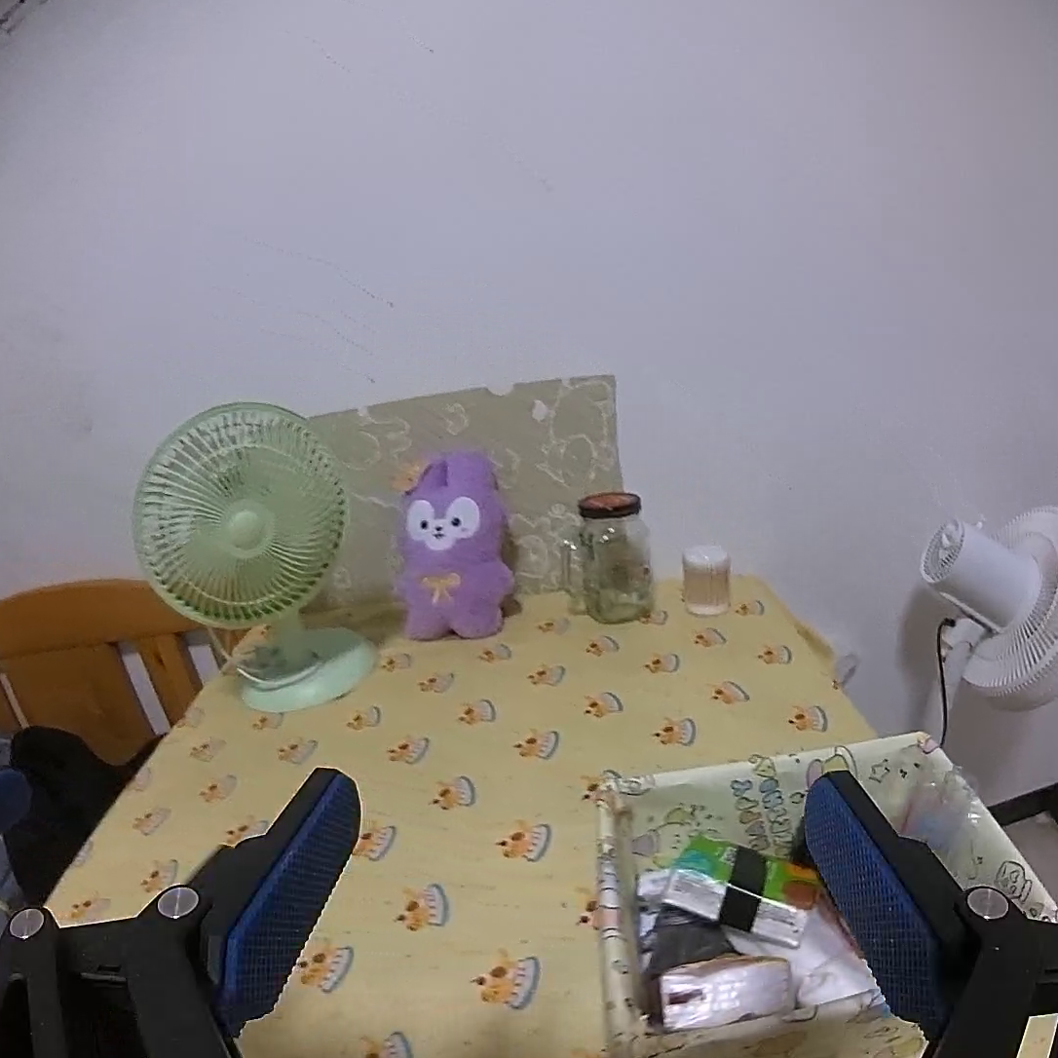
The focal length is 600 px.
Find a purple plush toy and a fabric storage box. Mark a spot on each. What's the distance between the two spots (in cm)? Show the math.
Purple plush toy: pixel (452, 584), depth ≈ 67.3 cm
Fabric storage box: pixel (647, 817), depth ≈ 30.5 cm
Offset in the image plane ≈ 22.9 cm
Depth offset = 67.3 − 30.5 = 36.8 cm
Distance = √(offset in the image plane² + depth offset²) = √(22.9² + 36.8²) = 43.3 cm
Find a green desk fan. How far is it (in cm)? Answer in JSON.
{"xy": [242, 501], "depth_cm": 45.8}
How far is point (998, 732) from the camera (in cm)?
96.6
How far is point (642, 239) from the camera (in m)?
0.62
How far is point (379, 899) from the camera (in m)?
0.35
